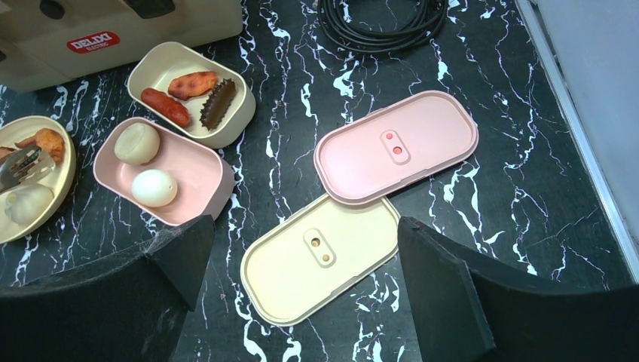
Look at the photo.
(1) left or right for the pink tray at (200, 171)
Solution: left
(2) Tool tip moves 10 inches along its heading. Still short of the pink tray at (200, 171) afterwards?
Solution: No.
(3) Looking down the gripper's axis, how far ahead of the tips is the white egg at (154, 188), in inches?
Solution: 6.6
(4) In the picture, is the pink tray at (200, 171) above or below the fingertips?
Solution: Above.
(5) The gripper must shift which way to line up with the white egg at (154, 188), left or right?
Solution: left
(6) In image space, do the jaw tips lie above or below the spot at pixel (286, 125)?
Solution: Below.
